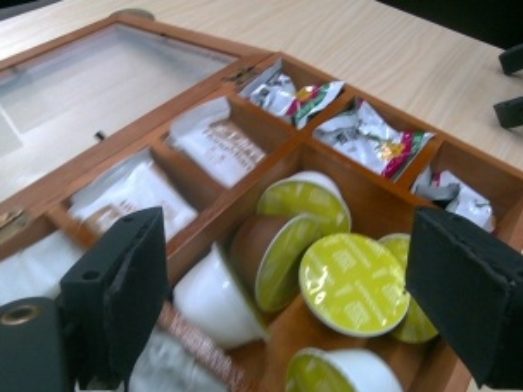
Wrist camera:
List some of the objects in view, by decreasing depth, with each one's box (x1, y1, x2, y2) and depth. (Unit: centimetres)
- white sugar packet: [167, 97, 266, 188]; 22.7 cm
- white sugar packet: [69, 150, 197, 240]; 20.3 cm

